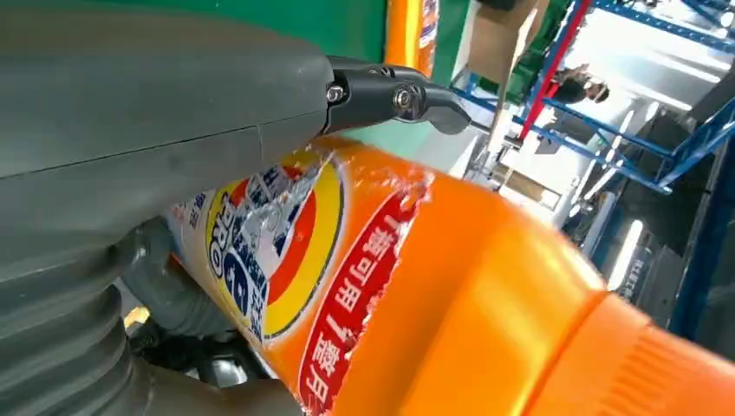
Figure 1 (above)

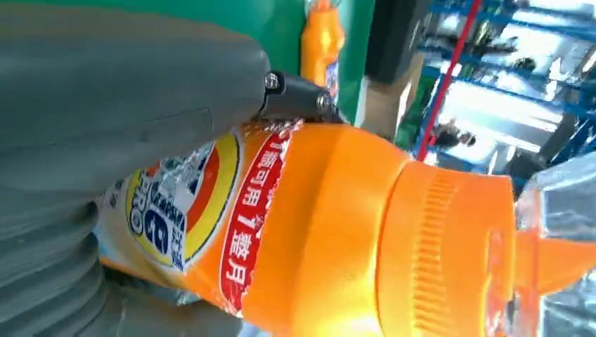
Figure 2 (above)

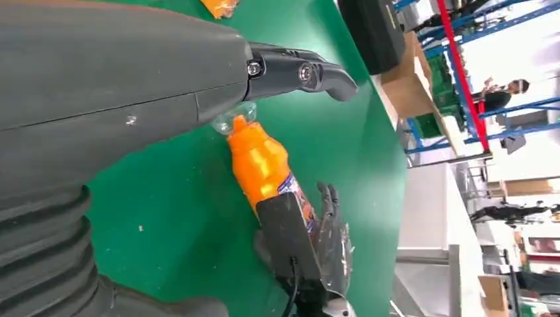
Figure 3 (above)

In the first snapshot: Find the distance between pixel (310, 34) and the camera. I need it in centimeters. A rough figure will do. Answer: 41 cm.
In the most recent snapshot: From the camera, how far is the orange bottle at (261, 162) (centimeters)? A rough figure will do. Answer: 34 cm.
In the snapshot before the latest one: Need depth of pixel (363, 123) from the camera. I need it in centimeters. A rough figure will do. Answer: 108 cm.
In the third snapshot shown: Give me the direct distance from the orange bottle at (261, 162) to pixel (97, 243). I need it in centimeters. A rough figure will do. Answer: 18 cm.
